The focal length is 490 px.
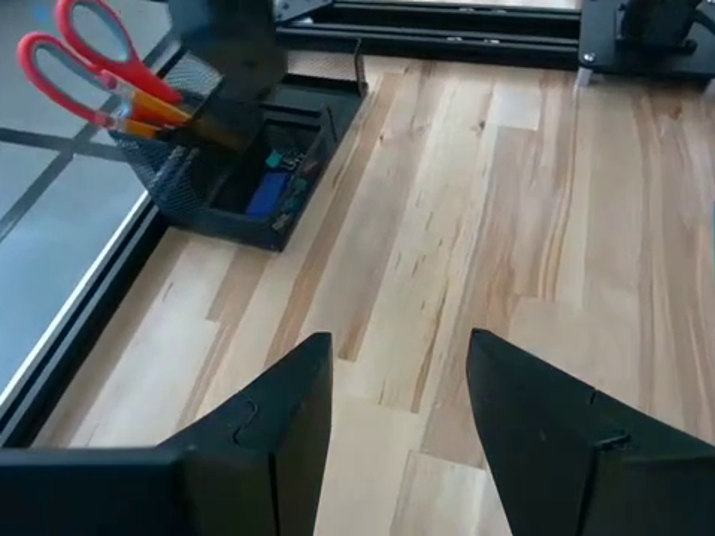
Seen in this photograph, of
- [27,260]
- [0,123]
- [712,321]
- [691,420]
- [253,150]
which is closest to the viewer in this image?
[691,420]

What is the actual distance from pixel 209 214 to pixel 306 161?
0.281 feet

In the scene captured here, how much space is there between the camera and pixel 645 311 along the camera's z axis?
308 mm

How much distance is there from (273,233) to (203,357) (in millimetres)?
102

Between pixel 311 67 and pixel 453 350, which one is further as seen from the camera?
pixel 311 67

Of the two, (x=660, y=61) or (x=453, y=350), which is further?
(x=660, y=61)

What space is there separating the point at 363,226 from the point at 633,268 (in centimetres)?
19.3

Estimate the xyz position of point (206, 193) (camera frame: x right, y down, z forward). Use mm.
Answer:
(-115, -57, 369)

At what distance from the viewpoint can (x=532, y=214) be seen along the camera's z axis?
1.190 feet

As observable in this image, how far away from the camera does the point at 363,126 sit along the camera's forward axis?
1.447 feet

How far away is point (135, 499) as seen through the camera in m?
0.036

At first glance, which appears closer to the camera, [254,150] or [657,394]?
[657,394]

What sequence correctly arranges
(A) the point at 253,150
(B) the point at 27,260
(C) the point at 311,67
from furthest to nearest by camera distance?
1. (B) the point at 27,260
2. (C) the point at 311,67
3. (A) the point at 253,150

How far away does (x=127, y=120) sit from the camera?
31.4cm

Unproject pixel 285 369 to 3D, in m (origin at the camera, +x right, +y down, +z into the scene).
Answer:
(-0.012, 0.017, 0.083)

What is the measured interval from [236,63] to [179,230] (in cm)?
13.9

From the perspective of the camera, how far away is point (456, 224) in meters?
0.365

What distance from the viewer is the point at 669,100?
0.415 meters

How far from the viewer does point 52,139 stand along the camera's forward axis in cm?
187.1

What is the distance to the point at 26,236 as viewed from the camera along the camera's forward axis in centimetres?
159.6

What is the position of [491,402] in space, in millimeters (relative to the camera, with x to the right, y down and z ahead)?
(25, 25, 90)

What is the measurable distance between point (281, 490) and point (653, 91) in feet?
1.606

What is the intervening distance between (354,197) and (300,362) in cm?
31.5
